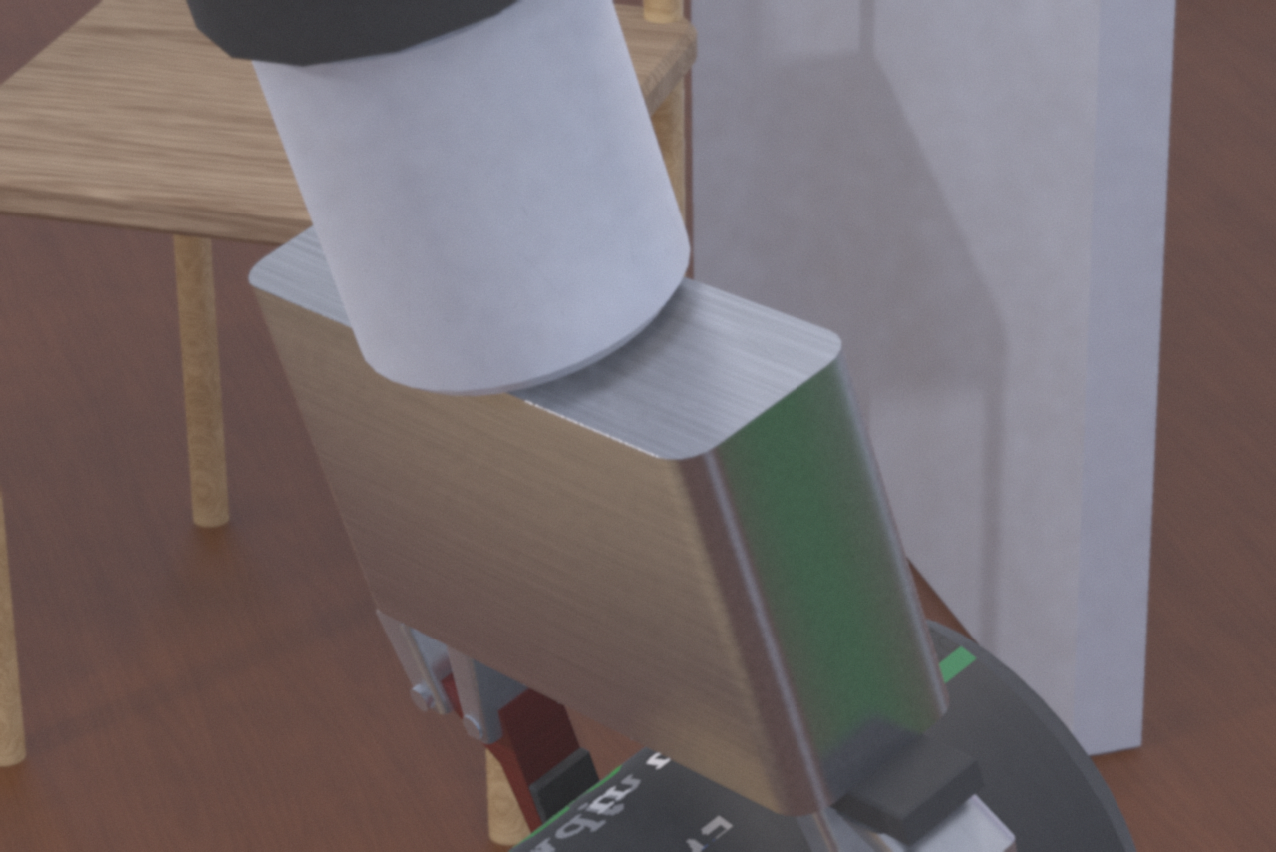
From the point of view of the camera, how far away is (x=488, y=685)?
677 mm

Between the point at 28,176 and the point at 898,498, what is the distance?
31.36 inches

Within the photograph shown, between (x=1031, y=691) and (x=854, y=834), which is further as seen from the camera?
(x=1031, y=691)

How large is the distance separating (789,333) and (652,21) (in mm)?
2376

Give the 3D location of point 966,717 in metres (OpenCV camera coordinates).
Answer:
(0.052, 0.047, 0.656)

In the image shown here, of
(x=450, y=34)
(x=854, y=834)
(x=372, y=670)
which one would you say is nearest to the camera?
(x=450, y=34)

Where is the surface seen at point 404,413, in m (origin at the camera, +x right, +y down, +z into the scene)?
(-0.035, -0.002, 0.618)

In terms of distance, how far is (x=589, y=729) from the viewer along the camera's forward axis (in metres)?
2.95

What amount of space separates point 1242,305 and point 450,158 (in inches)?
121.16

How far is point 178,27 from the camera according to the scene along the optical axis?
9.653 feet

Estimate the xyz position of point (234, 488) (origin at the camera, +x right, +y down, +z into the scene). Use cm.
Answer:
(-32.4, 5.0, 330.2)

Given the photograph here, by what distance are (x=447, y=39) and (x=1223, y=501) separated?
2750 millimetres

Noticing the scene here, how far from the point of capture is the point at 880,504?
58.3 cm

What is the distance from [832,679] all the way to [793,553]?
2.3 centimetres

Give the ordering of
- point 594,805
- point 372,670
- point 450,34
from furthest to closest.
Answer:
point 372,670 → point 594,805 → point 450,34

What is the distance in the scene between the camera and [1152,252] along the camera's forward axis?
107.96 inches

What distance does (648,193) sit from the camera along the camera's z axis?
1.916 ft

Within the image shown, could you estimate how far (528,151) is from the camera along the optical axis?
1.855ft

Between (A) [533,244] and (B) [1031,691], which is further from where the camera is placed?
(B) [1031,691]

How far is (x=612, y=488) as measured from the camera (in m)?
0.58

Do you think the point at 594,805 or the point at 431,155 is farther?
the point at 594,805

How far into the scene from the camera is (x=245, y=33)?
0.56m

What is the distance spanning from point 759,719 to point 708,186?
116.31 inches
